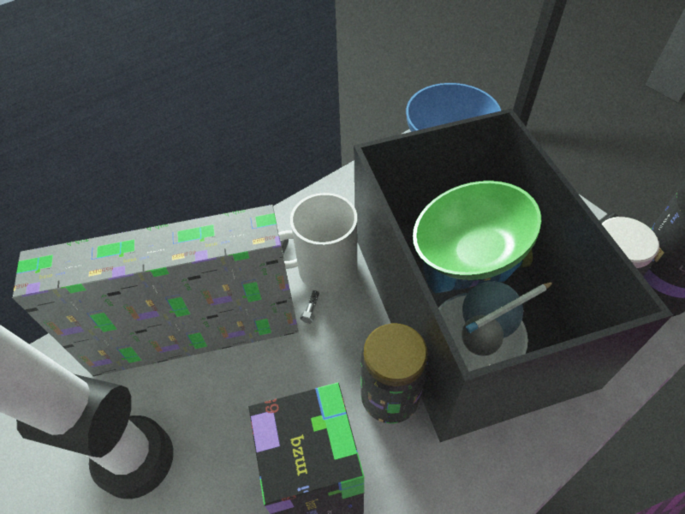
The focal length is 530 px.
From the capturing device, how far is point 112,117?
35.79 inches

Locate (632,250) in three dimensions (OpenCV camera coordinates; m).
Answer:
(0.315, -0.007, 0.572)

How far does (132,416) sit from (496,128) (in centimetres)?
53.5

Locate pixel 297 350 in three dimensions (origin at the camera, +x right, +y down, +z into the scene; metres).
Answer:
(-0.055, 0.114, 0.641)

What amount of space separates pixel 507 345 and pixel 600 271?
5.53 inches

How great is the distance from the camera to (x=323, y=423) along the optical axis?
38.2 centimetres

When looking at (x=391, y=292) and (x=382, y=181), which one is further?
(x=382, y=181)

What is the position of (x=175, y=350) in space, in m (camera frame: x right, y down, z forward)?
(-0.197, 0.111, 0.623)

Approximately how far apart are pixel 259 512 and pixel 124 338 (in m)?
0.234

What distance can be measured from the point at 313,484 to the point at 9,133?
763mm

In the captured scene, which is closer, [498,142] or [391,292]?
[391,292]

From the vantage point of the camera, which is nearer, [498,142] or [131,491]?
[131,491]

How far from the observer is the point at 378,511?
0.533m

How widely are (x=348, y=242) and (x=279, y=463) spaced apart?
30.7 centimetres

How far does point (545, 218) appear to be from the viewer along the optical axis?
0.612 m

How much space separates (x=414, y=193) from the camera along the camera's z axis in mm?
696

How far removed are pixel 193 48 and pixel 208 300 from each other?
561mm

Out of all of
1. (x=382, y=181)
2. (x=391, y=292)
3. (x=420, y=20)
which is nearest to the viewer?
(x=391, y=292)

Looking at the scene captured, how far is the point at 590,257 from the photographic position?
1.800 ft

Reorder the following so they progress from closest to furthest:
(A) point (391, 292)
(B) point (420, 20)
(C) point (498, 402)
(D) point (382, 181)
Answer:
1. (C) point (498, 402)
2. (A) point (391, 292)
3. (D) point (382, 181)
4. (B) point (420, 20)

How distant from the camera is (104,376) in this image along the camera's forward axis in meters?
0.628

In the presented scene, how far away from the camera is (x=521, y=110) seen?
203.4 centimetres

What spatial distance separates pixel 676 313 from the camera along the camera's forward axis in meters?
0.647
